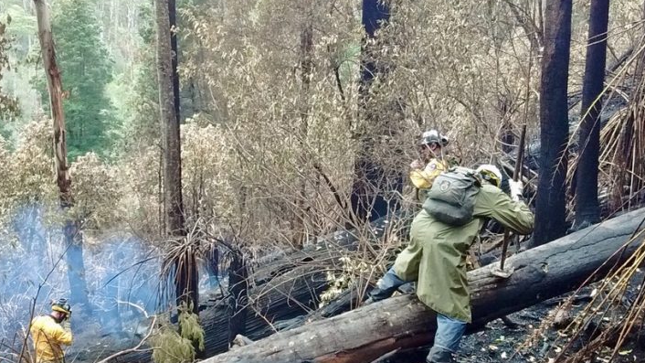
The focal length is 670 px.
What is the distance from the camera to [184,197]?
1185 cm

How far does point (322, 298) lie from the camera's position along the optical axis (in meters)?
6.87

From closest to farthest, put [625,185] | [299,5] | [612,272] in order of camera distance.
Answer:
[612,272] < [625,185] < [299,5]

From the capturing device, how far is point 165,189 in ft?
34.5

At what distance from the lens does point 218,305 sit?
8.34 metres

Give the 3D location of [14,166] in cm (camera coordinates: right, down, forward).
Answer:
(-689, -33, 1481)

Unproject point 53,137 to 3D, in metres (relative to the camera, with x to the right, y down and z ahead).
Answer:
(-5.41, -0.88, 13.36)

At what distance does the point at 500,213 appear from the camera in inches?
181

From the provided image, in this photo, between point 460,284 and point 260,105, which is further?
point 260,105

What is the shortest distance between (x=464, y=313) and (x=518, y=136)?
4.71 metres

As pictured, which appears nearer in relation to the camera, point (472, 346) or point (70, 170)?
point (472, 346)

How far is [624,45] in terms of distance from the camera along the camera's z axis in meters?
12.4

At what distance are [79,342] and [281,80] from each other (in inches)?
220

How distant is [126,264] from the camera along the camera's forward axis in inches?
548

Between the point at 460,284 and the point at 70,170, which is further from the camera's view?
the point at 70,170

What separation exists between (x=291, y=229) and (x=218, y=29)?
15.9ft

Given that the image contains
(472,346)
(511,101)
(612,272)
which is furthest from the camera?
(511,101)

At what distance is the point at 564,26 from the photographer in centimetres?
629

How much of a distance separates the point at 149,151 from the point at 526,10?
10.5 metres

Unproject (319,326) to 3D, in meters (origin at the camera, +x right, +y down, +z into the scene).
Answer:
(-0.02, 1.00, 4.59)

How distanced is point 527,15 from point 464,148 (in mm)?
1864

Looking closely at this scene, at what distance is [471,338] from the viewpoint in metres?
5.86

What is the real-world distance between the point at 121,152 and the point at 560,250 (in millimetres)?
14907
